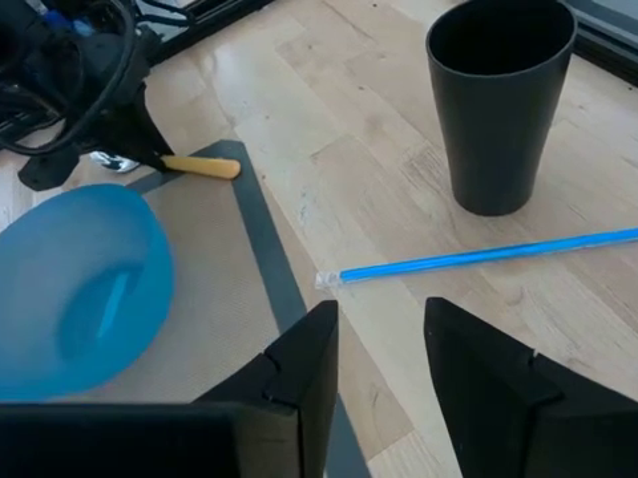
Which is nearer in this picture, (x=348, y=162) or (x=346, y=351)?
(x=346, y=351)

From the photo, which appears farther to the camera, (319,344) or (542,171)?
(542,171)

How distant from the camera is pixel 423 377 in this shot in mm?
264

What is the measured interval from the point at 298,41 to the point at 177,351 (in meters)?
0.386

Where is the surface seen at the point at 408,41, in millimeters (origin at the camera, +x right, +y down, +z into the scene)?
(97, -212, 458)

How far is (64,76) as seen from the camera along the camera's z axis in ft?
1.075

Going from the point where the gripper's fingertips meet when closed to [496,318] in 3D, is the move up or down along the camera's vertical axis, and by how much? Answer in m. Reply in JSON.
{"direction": "down", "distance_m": 0.031}

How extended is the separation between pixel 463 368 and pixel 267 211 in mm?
314

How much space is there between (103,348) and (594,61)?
0.443 m

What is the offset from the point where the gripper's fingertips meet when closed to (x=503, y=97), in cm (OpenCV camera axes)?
(7.9, -9.2, 10.7)

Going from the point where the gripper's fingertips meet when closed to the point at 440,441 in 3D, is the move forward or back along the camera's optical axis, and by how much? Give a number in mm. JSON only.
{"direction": "forward", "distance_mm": 133}

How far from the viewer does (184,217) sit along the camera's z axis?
0.409 meters

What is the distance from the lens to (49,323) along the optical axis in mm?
372

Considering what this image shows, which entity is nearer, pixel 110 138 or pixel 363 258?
pixel 363 258

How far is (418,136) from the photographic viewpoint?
37.8 centimetres

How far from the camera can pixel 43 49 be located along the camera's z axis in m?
0.316

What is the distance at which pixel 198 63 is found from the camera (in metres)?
0.562

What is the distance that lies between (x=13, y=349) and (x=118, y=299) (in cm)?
8.1

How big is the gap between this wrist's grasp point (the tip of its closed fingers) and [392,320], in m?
0.189

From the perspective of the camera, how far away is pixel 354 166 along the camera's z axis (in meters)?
0.380

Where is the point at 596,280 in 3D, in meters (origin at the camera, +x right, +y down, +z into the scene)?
(0.176, 0.027, 0.264)

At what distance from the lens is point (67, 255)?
1.259ft

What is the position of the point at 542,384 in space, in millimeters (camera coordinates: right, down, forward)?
(33, 21, 61)

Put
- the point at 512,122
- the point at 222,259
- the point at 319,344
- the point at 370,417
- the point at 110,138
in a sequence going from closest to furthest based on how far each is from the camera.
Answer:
the point at 319,344
the point at 512,122
the point at 370,417
the point at 222,259
the point at 110,138

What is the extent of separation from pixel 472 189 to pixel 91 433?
0.960ft

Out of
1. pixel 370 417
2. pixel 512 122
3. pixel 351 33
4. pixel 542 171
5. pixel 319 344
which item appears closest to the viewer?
pixel 319 344

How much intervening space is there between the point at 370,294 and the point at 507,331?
94 millimetres
